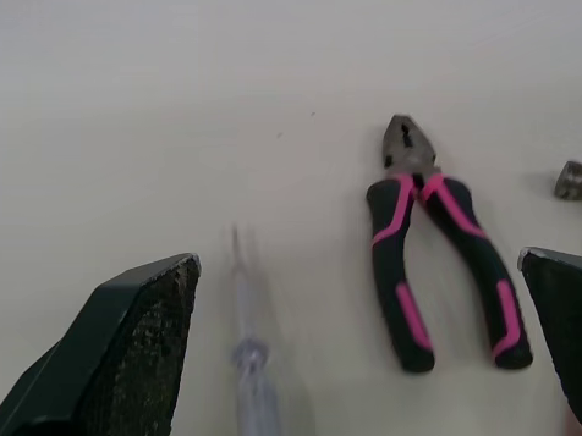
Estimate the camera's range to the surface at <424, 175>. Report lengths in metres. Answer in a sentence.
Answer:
Seen from the camera, the surface at <424, 175> lies at a depth of 0.221 metres.
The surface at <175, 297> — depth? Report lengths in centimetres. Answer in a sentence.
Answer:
The surface at <175, 297> has a depth from the camera of 9.1 centimetres.
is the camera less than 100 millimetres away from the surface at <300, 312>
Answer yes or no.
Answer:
no
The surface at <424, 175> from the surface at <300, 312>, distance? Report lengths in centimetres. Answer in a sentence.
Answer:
The actual distance between the surface at <424, 175> and the surface at <300, 312> is close to 9.0 centimetres.
